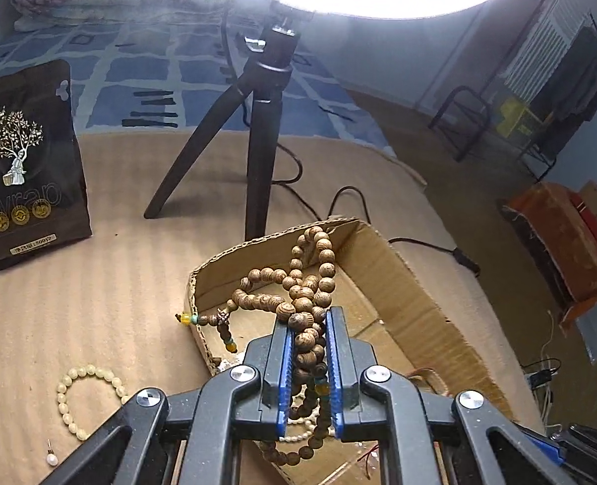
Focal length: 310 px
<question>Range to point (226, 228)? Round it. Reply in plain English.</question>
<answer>Looking through the camera, point (226, 228) is about 29 cm away.</answer>
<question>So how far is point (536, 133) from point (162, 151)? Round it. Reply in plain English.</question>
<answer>The actual distance between point (536, 133) and point (162, 151) is close to 242 cm.</answer>
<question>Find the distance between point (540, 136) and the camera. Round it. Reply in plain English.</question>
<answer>The camera is separated from point (540, 136) by 170 cm.</answer>
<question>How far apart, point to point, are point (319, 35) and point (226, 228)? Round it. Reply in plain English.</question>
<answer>The direct distance between point (319, 35) and point (226, 228) works out to 146 cm.</answer>
